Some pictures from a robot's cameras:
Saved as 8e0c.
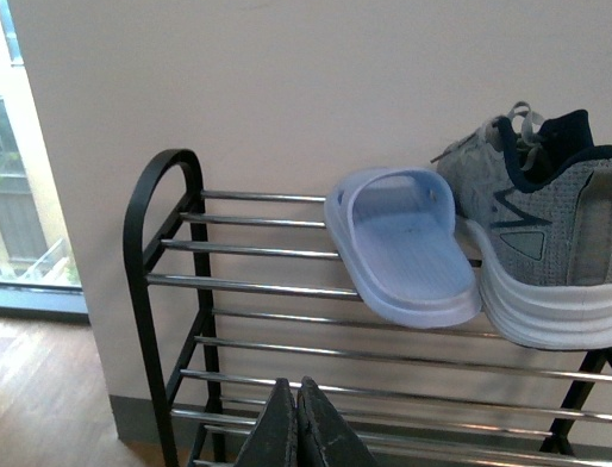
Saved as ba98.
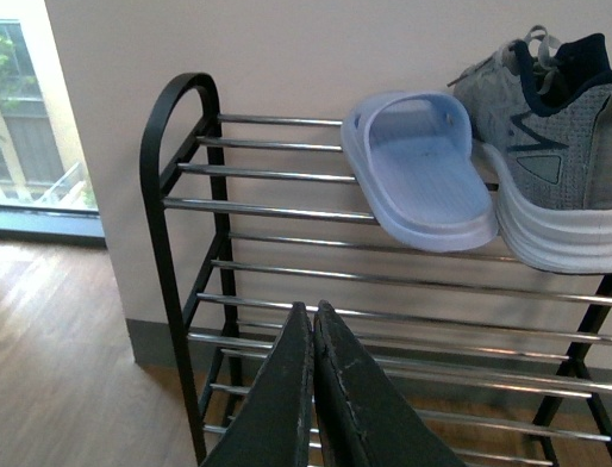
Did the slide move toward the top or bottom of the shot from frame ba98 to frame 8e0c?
Bottom

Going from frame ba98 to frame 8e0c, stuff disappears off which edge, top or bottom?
Bottom

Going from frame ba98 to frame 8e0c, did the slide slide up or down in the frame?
Down

